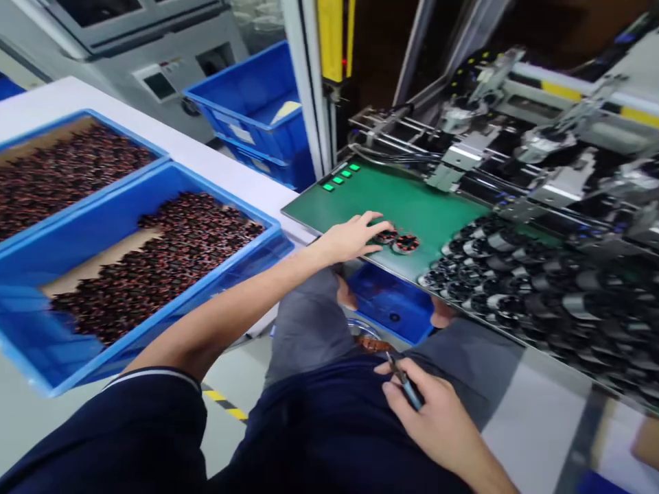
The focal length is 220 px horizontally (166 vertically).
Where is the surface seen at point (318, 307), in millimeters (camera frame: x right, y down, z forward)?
(-25, 190, 505)

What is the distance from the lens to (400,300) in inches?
46.09

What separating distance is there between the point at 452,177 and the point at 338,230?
0.956 feet

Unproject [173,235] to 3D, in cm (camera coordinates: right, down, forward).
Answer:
(-36.6, -3.6, 53.9)

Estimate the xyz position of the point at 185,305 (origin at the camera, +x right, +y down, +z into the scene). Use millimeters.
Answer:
(-252, 138, 398)

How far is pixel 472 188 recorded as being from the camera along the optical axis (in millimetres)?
504

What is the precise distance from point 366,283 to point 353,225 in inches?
35.41

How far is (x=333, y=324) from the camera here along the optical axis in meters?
0.510

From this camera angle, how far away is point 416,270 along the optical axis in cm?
45.8

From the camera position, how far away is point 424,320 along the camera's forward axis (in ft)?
3.607

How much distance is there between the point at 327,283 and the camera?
0.536 m

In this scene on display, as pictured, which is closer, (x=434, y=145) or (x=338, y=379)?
(x=338, y=379)

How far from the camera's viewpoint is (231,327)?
0.300 m

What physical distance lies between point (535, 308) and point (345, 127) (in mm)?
765

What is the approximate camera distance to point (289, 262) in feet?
1.169

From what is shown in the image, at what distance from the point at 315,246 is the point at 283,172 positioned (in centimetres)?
58.4

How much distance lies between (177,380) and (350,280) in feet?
3.441

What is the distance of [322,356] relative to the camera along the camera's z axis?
44.1cm

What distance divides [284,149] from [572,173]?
69.4 centimetres
